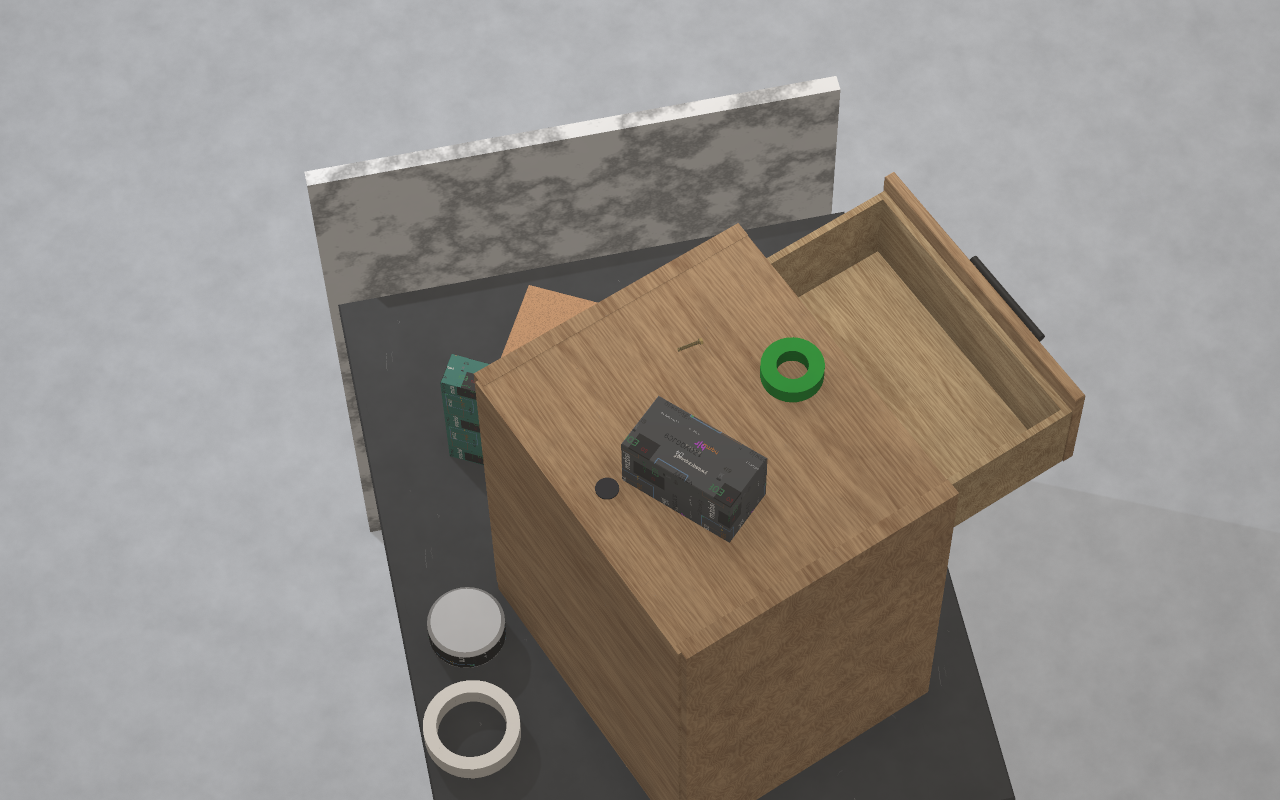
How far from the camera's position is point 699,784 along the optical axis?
327.4 centimetres

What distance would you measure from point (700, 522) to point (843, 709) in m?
0.393

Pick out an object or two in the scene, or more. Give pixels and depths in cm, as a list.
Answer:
- coin (607, 488): 308.8 cm

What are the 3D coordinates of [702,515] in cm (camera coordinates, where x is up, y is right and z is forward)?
(-11.0, 5.9, 304.7)

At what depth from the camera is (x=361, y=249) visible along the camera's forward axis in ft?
12.451

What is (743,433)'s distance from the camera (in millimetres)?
3119

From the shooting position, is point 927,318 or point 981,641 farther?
point 981,641

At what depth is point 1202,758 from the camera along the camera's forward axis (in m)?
4.212

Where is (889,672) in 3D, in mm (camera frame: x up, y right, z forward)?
(-285, 261, 3354)

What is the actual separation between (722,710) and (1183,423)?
59.13 inches

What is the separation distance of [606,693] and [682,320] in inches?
16.66

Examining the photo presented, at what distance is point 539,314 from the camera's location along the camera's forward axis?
3670mm

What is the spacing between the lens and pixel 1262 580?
434.2 cm

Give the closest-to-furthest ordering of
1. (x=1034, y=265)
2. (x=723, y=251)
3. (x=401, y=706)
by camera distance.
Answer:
1. (x=723, y=251)
2. (x=401, y=706)
3. (x=1034, y=265)

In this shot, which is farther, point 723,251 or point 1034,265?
point 1034,265

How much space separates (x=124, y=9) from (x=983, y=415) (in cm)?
202.1

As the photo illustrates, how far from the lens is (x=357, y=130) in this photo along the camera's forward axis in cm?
473.2

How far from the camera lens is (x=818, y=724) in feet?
10.983
